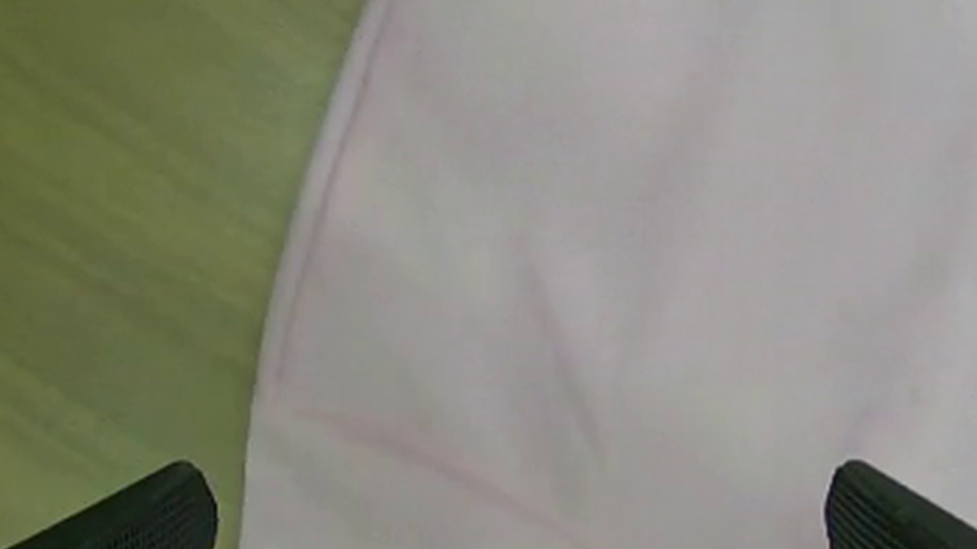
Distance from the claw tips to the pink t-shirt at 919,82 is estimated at 19 cm.
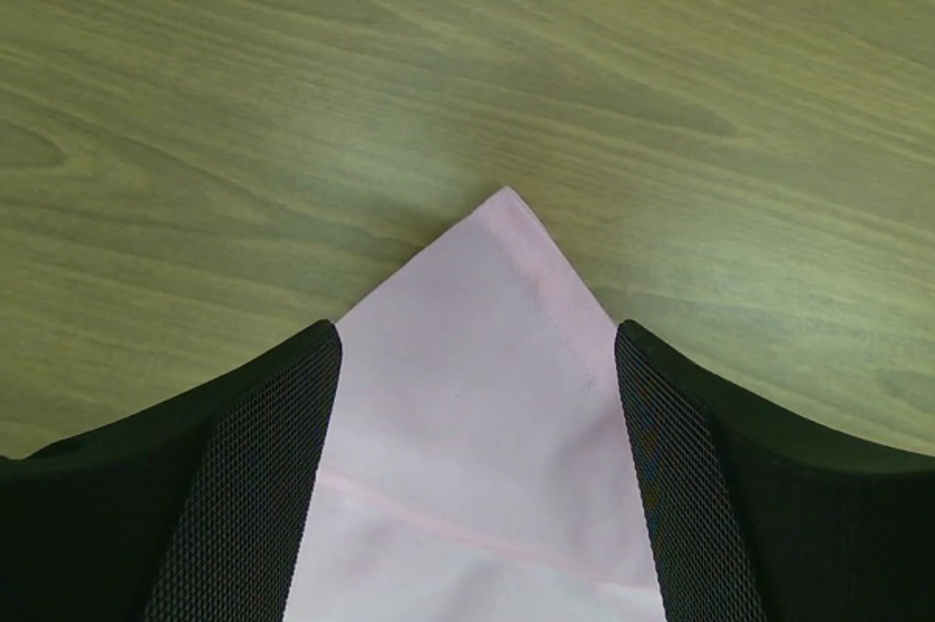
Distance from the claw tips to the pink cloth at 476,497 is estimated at 11 cm.
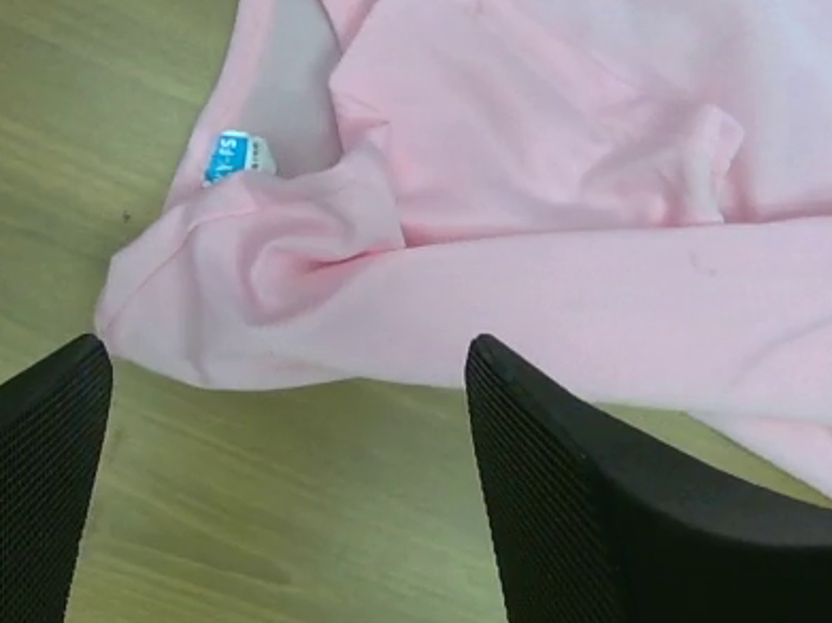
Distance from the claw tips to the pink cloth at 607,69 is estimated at 23 cm.
